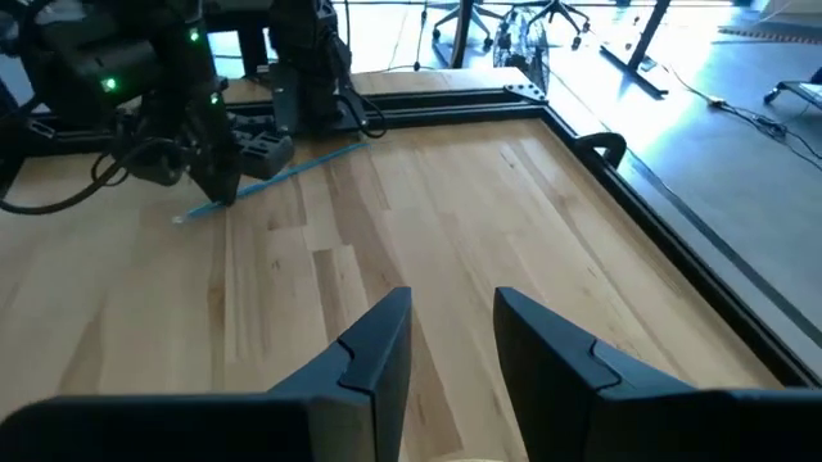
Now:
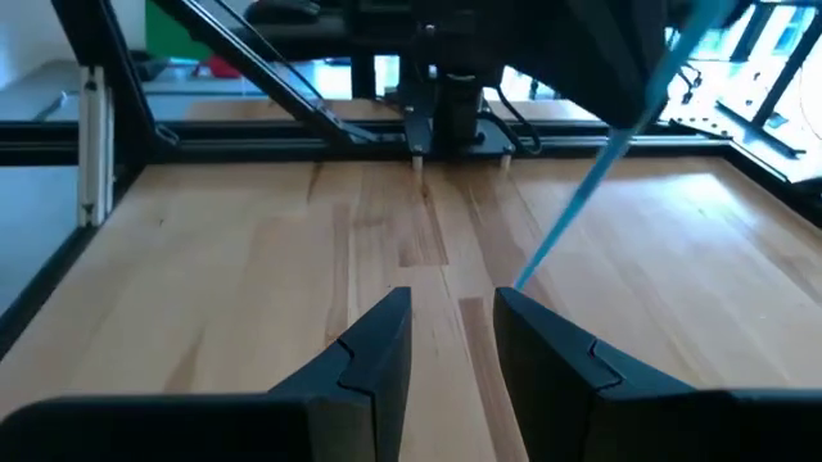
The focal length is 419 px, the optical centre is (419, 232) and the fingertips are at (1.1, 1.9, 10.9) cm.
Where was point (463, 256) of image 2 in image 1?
[321, 227]
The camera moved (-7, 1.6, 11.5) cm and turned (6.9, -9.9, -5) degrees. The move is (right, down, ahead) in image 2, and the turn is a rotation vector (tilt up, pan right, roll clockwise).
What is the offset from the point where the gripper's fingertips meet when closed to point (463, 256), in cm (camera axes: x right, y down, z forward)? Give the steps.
Same point in image 1: (321, 227)
Lens distortion: small
Corrected for the turn = (321, 227) rotated by (-6.9, 9.9, 5) degrees = (393, 272)
Parallax in x = 393 - 463 = -70 px
Pixels from centre = 393 - 419 = -26 px
Depth = (focal length · move right - pixels from centre · move ahead) / parallax = (419 · (-7) - (-26) · 11.5) / (-70) = (-2933 - (-299)) / (-70) = -2634 / (-70) = 37.6 cm
Right of the camera = (x - centre x) · depth / focal length = (463 - 419) · 37.6 / 419 = 3.9 cm
Down from the camera = (y - centre y) · depth / focal length = (256 - 232) · 37.6 / 419 = 2.2 cm
From the fingertips = (right, down, depth) - fingertips = (3.9, 2.2, 37.6) - (1.1, 1.9, 10.9) = (2.8, 0.3, 26.7) cm
Between the fingers? no
